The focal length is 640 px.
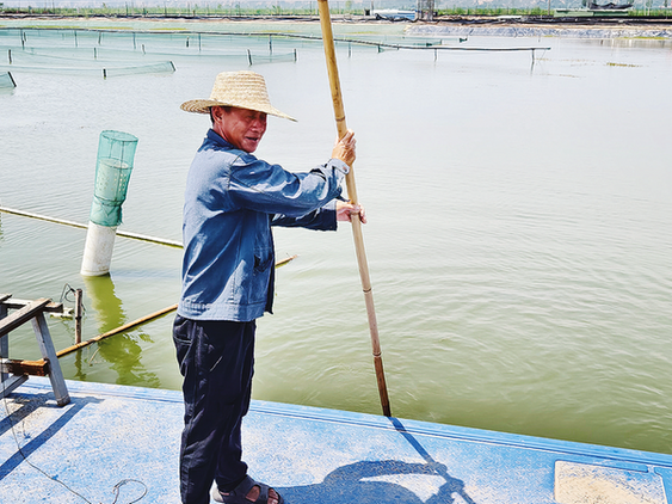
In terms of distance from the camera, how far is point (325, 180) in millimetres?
2672

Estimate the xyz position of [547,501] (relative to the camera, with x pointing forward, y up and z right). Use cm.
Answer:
(304, -116, 99)

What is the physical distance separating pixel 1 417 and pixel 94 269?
12.1 feet

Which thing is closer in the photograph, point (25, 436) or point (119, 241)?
point (25, 436)

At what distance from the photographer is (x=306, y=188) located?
8.54 feet

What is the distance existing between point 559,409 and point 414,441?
2.08 metres

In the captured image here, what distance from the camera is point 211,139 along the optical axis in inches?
104

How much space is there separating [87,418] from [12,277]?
4.10 meters

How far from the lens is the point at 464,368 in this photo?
18.4 feet

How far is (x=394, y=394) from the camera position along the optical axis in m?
5.20

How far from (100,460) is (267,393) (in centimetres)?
209

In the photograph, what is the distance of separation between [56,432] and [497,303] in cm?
466

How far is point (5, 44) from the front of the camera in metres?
42.0

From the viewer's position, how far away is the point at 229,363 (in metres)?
2.67

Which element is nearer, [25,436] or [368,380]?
[25,436]

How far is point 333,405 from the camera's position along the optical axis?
502 centimetres

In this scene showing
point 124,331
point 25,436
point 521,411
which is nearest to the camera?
point 25,436

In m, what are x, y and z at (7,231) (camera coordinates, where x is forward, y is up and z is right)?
(8.38, 0.28, -4.40)

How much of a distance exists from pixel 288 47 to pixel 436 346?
4649 cm

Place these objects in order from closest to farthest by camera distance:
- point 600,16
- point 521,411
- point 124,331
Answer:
1. point 521,411
2. point 124,331
3. point 600,16

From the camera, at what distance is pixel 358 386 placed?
17.3 ft

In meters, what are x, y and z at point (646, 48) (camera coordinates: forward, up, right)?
(47.67, 14.86, 22.60)

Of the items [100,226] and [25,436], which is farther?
[100,226]
